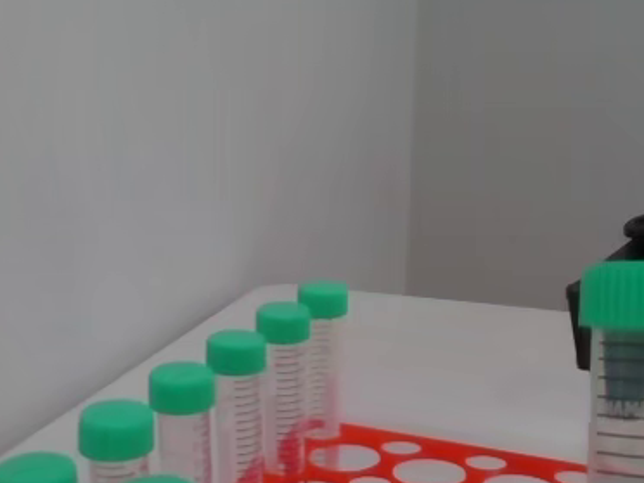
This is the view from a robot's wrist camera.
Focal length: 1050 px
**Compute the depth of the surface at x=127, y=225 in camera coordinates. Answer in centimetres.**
That's 64.6 centimetres.

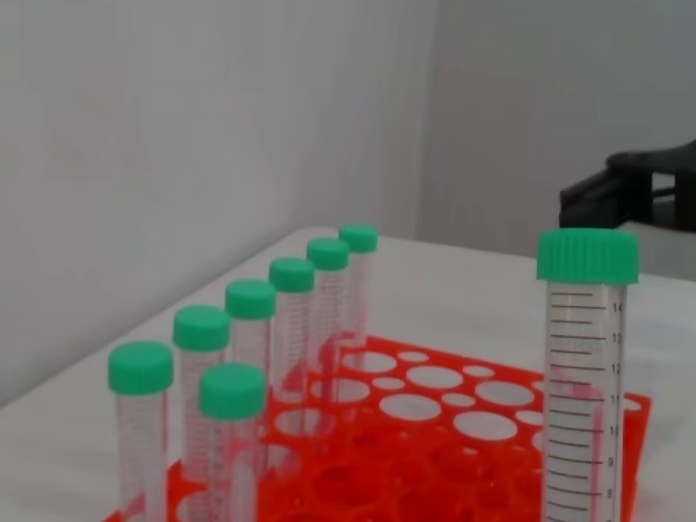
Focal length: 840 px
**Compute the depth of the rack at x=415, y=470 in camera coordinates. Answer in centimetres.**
That's 35.6 centimetres.

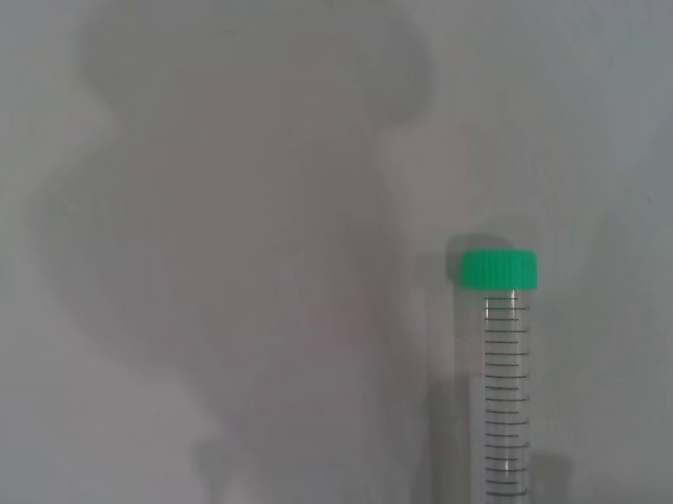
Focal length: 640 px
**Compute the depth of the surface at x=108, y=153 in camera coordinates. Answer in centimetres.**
That's 19.2 centimetres.

